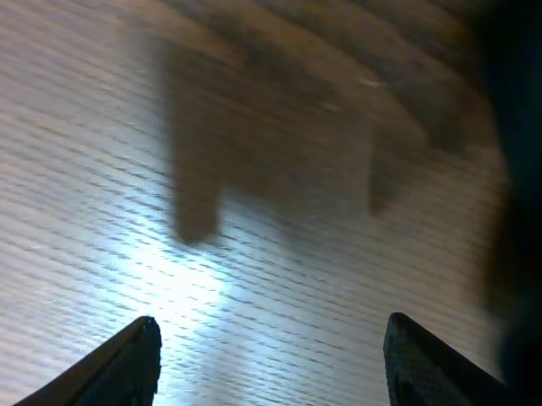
Depth reading at the surface at (93, 337)? 5.2in
How far does the camera sit from the surface at (52, 141)? 4.2in
For this image, determine the depth of the surface at (44, 59). 4.0in
What's the range from the camera to the surface at (428, 25)? 4.0in
